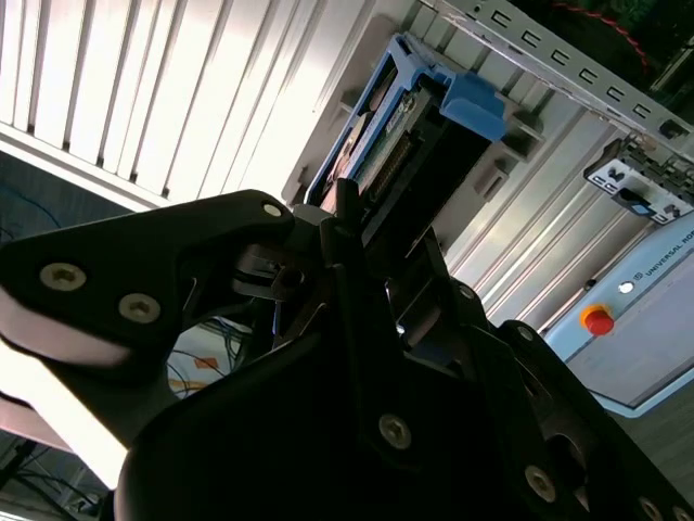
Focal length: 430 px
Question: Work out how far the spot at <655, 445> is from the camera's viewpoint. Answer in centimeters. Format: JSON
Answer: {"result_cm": 202.7}

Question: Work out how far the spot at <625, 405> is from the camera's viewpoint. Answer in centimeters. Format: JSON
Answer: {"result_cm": 61.4}

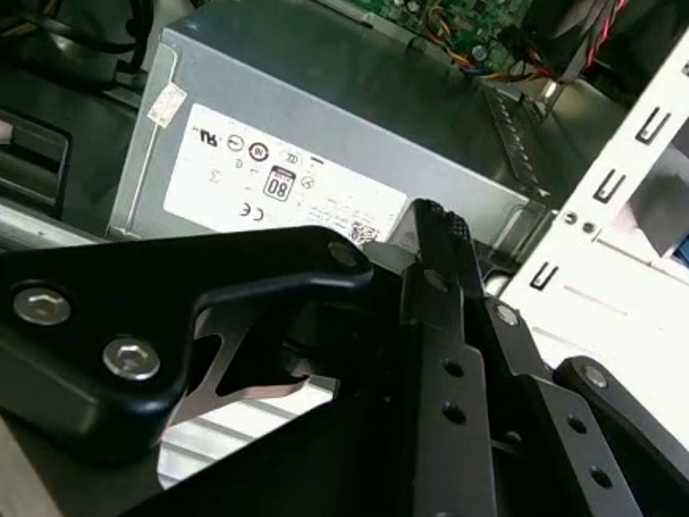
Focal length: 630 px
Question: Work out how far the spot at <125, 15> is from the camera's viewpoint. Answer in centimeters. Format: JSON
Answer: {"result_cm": 34.5}

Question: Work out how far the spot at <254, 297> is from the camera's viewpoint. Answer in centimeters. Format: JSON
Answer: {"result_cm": 9.8}

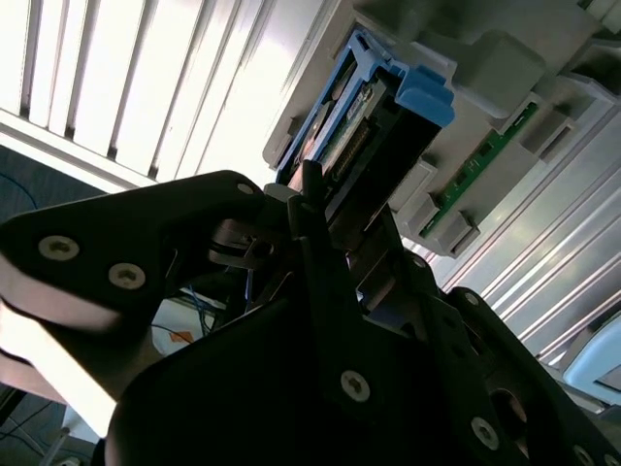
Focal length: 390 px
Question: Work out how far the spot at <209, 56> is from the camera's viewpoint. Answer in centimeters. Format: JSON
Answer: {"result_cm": 30.4}

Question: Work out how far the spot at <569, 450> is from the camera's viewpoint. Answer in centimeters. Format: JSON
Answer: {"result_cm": 7.9}

